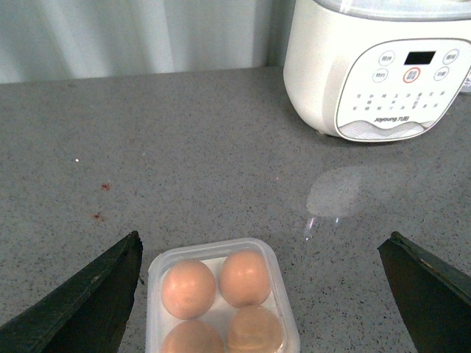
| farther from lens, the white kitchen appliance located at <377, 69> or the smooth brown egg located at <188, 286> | white kitchen appliance |
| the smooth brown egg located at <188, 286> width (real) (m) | 0.037 |
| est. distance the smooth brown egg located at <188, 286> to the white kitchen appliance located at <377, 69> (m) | 0.291 |
